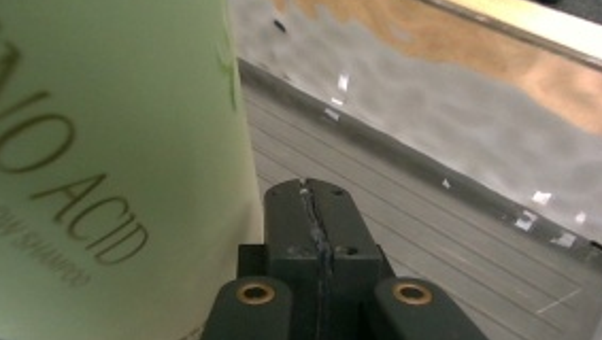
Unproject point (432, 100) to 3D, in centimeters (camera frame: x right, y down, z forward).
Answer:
(5.0, -2.6, 18.2)

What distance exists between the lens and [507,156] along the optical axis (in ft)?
0.59

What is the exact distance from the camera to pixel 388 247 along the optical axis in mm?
185

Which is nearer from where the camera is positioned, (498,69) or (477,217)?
(498,69)

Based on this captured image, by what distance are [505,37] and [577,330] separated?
0.11 m

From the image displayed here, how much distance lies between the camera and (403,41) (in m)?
0.17

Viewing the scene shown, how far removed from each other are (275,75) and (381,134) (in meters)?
0.06

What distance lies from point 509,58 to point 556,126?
29 millimetres

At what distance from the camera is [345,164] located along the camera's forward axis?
0.674 ft

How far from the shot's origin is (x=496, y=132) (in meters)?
0.17

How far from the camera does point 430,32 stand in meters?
0.16

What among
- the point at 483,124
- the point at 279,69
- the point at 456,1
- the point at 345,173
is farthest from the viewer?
the point at 279,69

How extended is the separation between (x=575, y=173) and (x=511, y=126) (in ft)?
0.09

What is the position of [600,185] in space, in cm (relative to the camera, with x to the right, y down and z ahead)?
(10.1, 0.6, 16.5)

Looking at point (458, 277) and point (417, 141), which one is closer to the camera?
point (458, 277)

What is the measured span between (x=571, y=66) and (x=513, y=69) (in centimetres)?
1.6

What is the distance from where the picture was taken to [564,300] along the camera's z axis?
0.17 m

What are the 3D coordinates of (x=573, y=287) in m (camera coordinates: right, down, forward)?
(0.100, 0.044, 0.177)

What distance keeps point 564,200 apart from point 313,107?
109 mm

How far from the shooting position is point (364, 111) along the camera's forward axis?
213 millimetres

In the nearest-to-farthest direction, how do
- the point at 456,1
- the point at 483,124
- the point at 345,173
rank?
the point at 456,1
the point at 483,124
the point at 345,173

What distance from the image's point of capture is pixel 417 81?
180 millimetres
